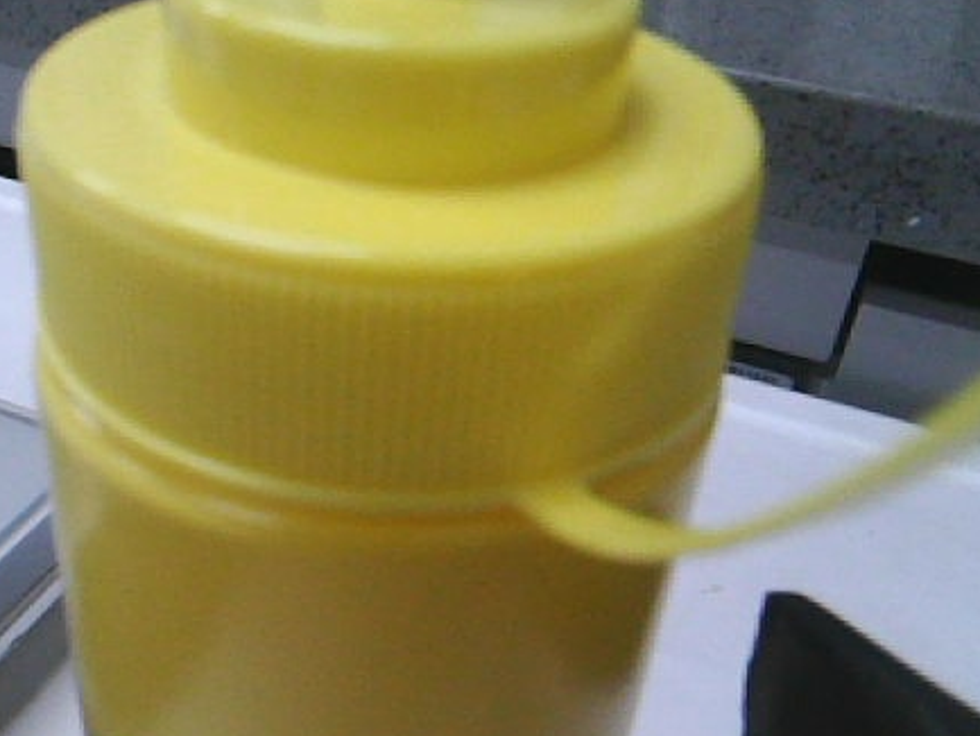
Question: Figure out the three-component gripper-frame offset to the bottle @ [376, 429]. (Unit: inches)
Answer: Left by 0.1 in, up by 1.6 in, back by 1.1 in.

